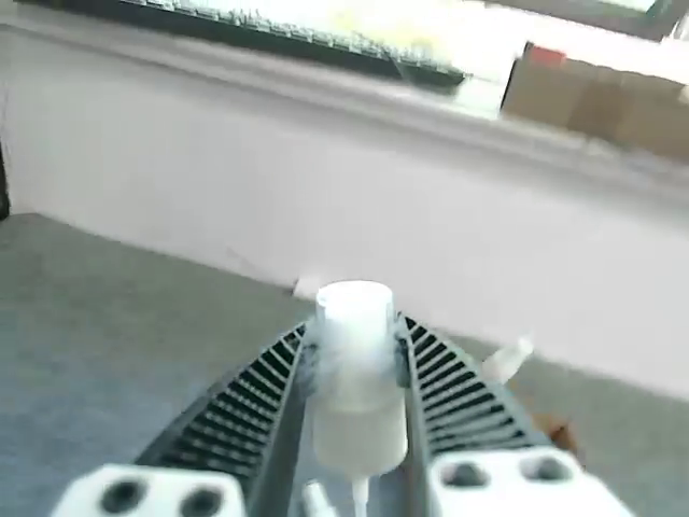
Operator: In this image, which is closer: point (349, 390) or point (586, 96)?
Robot: point (349, 390)
Operator: Which lies at the greater depth: point (506, 326) or point (216, 51)?
Robot: point (506, 326)
Operator: Calculate the distance from point (216, 51) to point (481, 422).
Robot: about 50.0 centimetres
Operator: What's the distance to point (90, 58) from the camera position?
Robot: about 51.8 centimetres
Operator: For point (101, 345) and point (481, 422), whose distance to the camera is larger?
Robot: point (101, 345)
